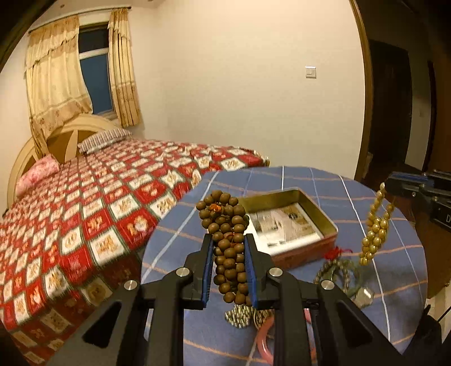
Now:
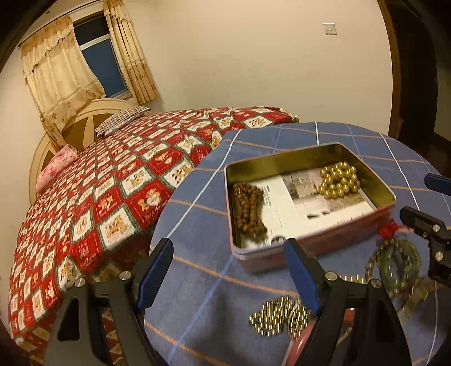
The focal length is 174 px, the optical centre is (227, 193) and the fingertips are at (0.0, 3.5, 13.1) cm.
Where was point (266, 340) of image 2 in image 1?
[239, 330]
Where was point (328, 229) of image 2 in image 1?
[281, 252]
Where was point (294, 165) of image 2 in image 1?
[259, 206]
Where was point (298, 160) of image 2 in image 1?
[263, 202]
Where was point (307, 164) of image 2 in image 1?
[270, 205]
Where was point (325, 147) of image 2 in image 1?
[285, 192]
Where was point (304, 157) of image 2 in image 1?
[268, 199]
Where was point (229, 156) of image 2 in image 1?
[207, 194]
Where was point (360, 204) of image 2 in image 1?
[311, 235]
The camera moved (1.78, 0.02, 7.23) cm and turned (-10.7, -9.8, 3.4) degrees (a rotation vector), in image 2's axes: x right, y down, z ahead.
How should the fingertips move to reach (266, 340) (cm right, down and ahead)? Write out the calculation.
Same point in image 1: (239, 330)
Lens distortion: too large to triangulate
Depth ≈ 10.9 cm
Right of the camera ≈ 3.4 cm
Down from the camera ≈ 13.0 cm
From the fingertips = (right, down, depth) − fingertips = (3.4, 13.0, 10.9) − (0.0, 3.5, 13.1) = (3.4, 9.5, -2.2) cm
Between the fingers? no
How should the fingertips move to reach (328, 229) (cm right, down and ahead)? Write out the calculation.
Same point in image 1: (281, 252)
Lens distortion: too large to triangulate
Depth ≈ 13.6 cm
Right of the camera ≈ 9.2 cm
Down from the camera ≈ 3.2 cm
From the fingertips = (right, down, depth) − fingertips = (9.2, 3.2, 13.6) − (0.0, 3.5, 13.1) = (9.2, -0.3, 0.5) cm
Between the fingers? no
